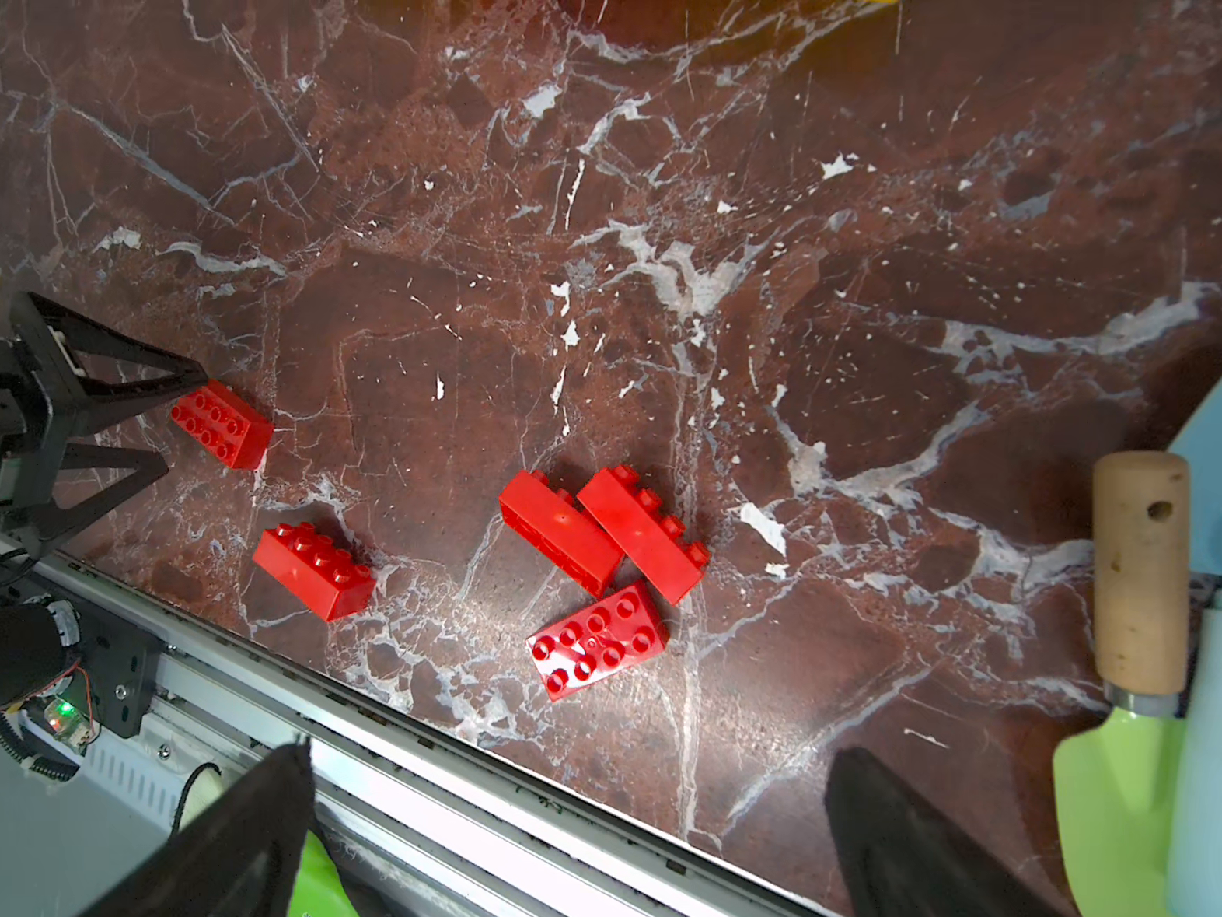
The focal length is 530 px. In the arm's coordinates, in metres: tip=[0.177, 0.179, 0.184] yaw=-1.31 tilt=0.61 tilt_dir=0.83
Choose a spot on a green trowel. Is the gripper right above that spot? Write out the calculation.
Green trowel: at (1119, 768)
Where the gripper would land: (673, 604)
Gap right in the image ≈ 0.162 m
Gap up in the image ≈ -0.051 m
Image right, in the arm's axes = (cos(yaw), sin(yaw)) = (cos(-1.31), sin(-1.31)) = (0.258, -0.966)
Image up, in the arm's axes = (-sin(yaw), cos(yaw)) = (0.966, 0.258)
Move = gap right × image right + gap up × image up = 0.162 × (0.258, -0.966) + (-0.051) × (0.966, 0.258) = (-0.007, -0.170) m
New position = tip + move = (0.177, 0.179) + (-0.007, -0.170) = (0.170, 0.009) m
Distance to move = √((-0.007)² + (-0.170)²) = 0.170 m
Lined up (within 0.02 m)? 0.170 ≥ 0.02, so no
